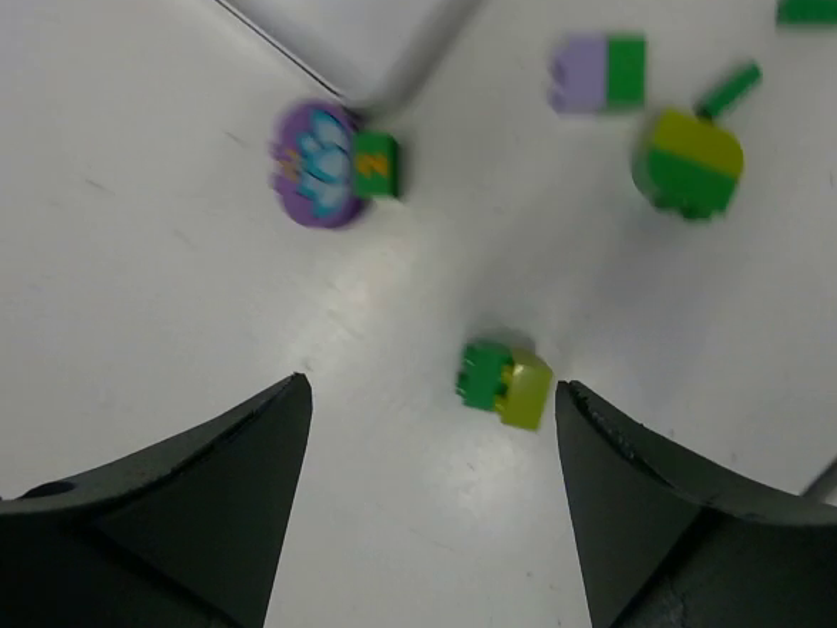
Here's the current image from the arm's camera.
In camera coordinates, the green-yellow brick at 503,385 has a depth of 286 millimeters.
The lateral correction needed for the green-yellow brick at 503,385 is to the right.
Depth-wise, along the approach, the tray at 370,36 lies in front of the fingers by 223 millimeters.
